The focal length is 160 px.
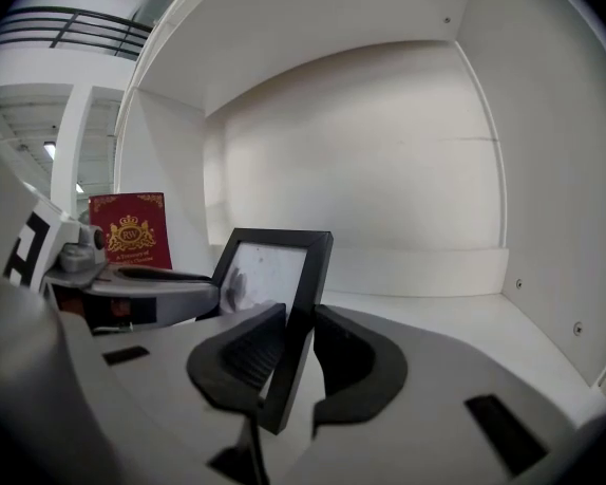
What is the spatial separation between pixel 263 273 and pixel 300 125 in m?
0.359

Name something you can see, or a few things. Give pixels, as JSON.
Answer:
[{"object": "book", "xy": [131, 228]}]

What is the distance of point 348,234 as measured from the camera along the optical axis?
0.315 metres

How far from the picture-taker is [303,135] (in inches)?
12.72

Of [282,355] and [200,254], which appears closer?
[282,355]

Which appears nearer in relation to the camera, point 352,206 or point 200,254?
point 352,206

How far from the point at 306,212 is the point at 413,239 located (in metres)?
0.224

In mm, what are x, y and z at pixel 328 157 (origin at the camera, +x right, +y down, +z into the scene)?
(55, -178, 307)

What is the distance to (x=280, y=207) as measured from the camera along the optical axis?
0.387 metres

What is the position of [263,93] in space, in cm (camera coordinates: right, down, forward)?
(-11.7, -43.5, 34.7)

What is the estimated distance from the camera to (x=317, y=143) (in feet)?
1.024

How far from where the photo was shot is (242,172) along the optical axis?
0.435 meters

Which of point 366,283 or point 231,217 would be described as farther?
point 231,217

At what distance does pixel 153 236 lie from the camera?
0.809 feet

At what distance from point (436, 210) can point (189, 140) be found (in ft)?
1.981

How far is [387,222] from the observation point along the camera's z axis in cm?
27.5

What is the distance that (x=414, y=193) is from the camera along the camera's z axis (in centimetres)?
24.3

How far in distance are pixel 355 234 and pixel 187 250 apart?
410 millimetres
